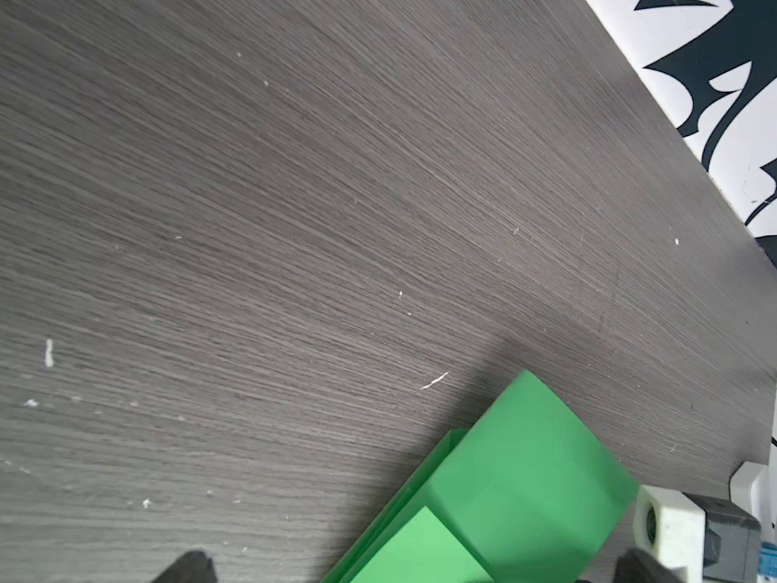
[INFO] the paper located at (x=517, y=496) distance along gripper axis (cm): 11.5
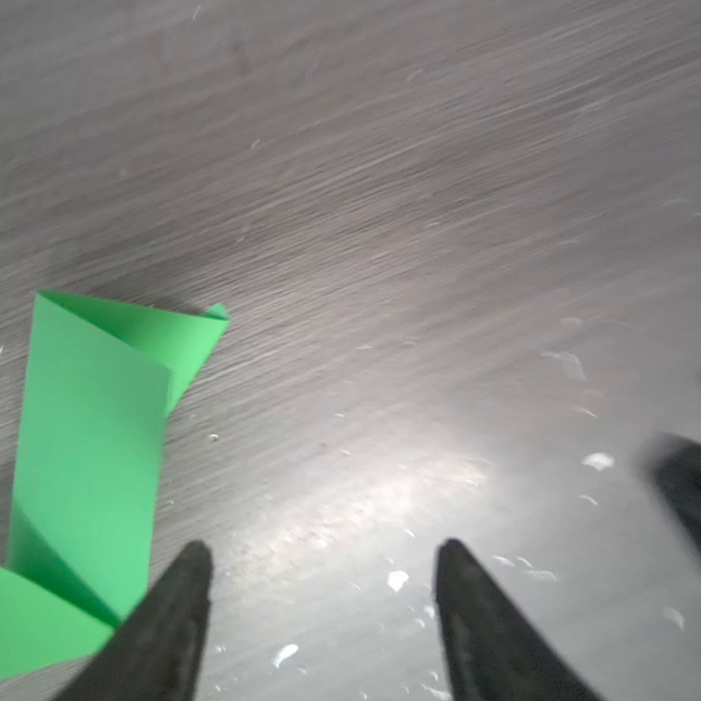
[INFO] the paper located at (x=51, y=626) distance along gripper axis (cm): 4.1
